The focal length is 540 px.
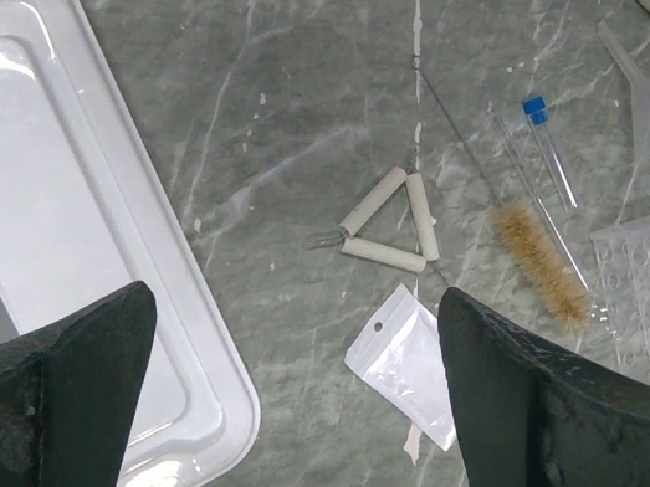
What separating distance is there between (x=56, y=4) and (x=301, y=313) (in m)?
0.212

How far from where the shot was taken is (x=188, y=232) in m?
0.299

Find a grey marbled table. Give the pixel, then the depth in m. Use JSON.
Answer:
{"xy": [288, 80], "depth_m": 0.317}

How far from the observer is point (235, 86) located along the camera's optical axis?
30.8cm

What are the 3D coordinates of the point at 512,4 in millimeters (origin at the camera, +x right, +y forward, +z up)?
(129, 366, 165)

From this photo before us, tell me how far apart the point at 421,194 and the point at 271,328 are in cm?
12.2

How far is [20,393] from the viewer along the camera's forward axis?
81mm

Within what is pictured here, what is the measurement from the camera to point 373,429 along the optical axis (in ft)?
1.085

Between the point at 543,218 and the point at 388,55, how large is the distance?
0.154 metres

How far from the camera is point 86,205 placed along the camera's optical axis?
0.889 feet

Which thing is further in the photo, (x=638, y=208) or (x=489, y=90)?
(x=638, y=208)

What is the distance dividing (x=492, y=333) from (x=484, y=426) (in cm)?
1.9

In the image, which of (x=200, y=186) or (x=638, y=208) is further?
(x=638, y=208)

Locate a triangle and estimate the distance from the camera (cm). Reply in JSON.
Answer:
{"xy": [389, 223], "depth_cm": 33.6}

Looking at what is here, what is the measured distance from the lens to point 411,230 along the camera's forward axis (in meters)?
0.340

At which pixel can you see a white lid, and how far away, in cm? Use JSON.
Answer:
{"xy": [77, 117], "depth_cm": 27.1}

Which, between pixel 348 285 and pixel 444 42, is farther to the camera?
pixel 444 42

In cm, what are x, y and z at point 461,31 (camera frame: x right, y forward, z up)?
(9.1, 35.3, 14.1)

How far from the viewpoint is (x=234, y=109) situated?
1.008ft

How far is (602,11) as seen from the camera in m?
0.389
